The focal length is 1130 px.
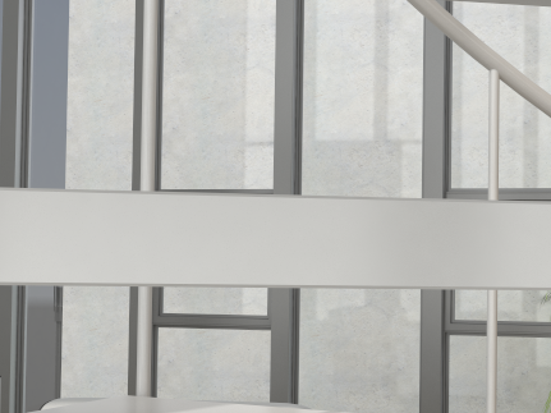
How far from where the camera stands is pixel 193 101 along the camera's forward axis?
7125mm

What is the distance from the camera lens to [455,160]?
6.61 meters

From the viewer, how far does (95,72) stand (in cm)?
734

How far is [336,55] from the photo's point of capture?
6864mm

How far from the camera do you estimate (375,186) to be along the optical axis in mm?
6750

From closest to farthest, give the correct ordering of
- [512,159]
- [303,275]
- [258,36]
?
[303,275], [512,159], [258,36]

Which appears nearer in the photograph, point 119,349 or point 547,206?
point 547,206

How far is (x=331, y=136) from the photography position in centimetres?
685

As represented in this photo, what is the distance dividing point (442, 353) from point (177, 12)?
8.83 ft

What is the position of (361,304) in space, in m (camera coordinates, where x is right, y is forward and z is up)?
(0.51, 6.73, -0.59)

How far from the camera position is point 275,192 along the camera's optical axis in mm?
6811

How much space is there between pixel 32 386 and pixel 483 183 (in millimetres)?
3145

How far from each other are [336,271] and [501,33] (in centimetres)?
607

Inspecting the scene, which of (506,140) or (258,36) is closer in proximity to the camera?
(506,140)

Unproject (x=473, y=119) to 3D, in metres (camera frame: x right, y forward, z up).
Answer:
(1.16, 6.59, 0.51)

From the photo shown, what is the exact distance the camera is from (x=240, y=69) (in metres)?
7.04

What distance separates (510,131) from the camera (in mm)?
6528

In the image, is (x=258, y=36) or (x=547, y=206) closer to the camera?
(x=547, y=206)

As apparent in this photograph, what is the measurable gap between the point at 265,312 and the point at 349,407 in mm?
768

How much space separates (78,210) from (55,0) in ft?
22.9

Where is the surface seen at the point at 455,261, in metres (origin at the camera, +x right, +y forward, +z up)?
(0.12, 0.74, -0.04)

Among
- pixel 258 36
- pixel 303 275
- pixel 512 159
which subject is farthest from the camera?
pixel 258 36

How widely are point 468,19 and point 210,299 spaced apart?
90.7 inches
